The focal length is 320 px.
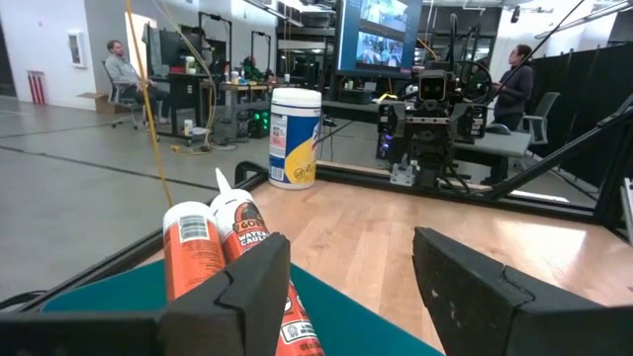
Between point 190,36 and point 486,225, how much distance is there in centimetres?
487.9

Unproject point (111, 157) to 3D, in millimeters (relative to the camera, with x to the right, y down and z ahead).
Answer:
(-2349, -267, 3590)

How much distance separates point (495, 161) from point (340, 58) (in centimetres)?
66.4

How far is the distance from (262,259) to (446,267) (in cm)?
4.6

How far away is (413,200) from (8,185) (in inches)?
135.74

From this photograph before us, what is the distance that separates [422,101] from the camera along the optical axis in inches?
22.47

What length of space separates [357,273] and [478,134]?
0.321 m

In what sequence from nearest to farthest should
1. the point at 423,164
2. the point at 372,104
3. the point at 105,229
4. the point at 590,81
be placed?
the point at 423,164, the point at 372,104, the point at 105,229, the point at 590,81

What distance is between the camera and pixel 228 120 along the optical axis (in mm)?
4780

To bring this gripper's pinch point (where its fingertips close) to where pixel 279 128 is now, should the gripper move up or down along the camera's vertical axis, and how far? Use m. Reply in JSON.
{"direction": "up", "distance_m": 0.131}

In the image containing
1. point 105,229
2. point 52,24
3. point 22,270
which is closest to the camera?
point 22,270

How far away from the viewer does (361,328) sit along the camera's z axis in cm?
26.0

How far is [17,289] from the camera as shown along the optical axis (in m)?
1.551

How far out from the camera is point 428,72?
1.862 ft

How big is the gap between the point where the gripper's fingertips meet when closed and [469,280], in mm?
45

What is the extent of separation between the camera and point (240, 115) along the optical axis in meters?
5.001

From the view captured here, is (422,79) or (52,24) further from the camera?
(52,24)

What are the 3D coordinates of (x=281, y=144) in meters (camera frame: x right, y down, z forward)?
(-0.080, -0.078, 0.683)

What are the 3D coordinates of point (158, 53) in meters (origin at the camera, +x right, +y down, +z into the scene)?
(-2.129, -1.691, 4.218)

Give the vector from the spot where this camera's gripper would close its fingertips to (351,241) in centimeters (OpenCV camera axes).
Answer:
(4.1, 7.7, 39.9)

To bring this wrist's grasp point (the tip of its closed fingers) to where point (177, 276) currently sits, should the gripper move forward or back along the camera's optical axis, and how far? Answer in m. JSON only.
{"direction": "forward", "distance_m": 0.133}

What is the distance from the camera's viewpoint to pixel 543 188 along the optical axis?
3496 millimetres

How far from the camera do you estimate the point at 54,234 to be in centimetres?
202.1

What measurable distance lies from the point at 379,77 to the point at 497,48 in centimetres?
501.2

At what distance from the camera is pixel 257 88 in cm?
499.6

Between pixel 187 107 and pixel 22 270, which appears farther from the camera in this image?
pixel 187 107
